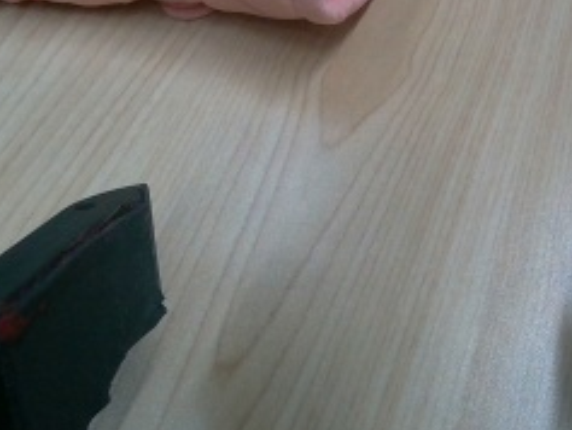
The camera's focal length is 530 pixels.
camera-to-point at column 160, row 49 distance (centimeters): 16
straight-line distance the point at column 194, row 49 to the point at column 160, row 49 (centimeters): 1
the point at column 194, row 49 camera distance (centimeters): 16
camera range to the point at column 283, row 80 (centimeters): 15
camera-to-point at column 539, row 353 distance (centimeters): 10
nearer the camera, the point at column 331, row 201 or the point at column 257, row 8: point at column 331, row 201
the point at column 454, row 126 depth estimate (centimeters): 13
